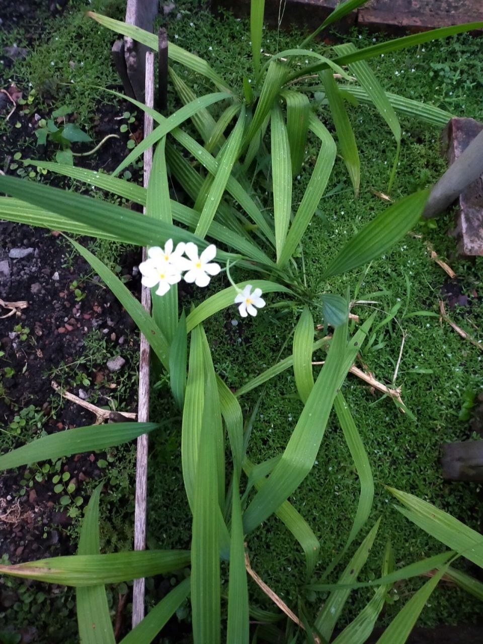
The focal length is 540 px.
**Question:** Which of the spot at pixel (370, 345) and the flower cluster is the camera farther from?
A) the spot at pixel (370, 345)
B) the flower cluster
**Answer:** A)

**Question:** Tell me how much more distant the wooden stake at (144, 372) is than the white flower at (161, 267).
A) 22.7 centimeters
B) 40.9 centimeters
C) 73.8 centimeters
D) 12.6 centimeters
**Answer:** A)

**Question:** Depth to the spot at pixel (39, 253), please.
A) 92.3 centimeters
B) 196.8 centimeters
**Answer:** A)

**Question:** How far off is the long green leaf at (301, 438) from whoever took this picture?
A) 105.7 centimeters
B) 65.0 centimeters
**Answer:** B)

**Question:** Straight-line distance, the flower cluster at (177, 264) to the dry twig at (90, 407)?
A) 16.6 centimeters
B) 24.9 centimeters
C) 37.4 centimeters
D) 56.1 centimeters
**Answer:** C)

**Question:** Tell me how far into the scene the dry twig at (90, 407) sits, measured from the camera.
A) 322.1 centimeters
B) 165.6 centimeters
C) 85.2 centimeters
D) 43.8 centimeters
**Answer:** C)

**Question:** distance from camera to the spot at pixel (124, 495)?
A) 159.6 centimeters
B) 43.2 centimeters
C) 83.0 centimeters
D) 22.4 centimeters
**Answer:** C)

